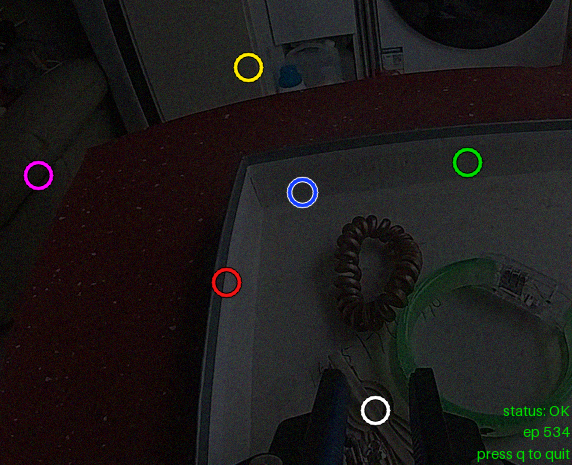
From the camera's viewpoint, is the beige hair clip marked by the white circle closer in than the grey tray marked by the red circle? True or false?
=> true
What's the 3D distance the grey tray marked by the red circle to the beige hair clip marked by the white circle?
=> about 7.8 cm
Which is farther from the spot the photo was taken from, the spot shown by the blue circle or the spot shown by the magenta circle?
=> the spot shown by the magenta circle
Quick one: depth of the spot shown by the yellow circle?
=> about 91.0 cm
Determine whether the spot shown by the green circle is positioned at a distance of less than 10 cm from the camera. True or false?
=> false
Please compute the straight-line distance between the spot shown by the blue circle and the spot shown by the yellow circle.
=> about 75.6 cm
